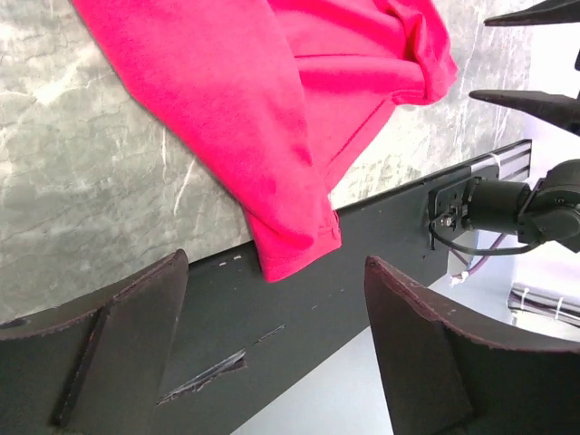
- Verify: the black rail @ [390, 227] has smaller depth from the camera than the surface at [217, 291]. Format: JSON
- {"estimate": false}
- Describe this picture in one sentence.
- A bright pinkish-red cloth lies on a grey marbled surface and hangs over its black edge, with dark gripper fingers in the foreground and part of another robot arm at the right.
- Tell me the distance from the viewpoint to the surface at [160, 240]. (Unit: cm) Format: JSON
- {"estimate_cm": 18.9}
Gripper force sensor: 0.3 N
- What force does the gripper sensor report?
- The gripper force sensor reads 0.3 N.
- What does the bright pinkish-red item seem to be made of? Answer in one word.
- Fabric
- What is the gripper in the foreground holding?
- Nothing, its fingers are open
